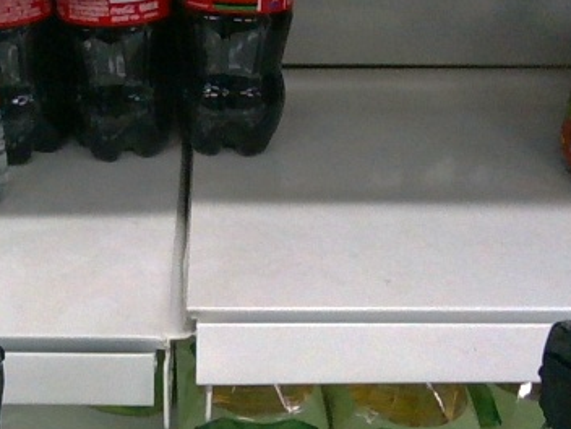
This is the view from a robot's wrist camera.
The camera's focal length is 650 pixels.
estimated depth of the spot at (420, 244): 38 centimetres
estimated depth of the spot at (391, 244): 38 centimetres
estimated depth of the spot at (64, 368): 31 centimetres
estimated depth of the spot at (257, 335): 31 centimetres
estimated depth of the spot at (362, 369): 33 centimetres
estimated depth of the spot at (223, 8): 40 centimetres
